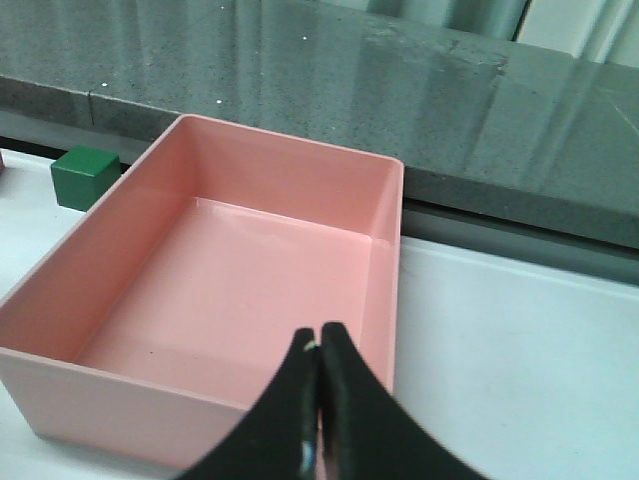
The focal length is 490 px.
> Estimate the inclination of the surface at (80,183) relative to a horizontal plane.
Roughly 90 deg.
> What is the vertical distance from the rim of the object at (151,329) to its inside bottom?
Roughly 3.7 inches.
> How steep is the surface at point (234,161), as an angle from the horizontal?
Roughly 90 deg.
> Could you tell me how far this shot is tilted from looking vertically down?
Roughly 52 deg.
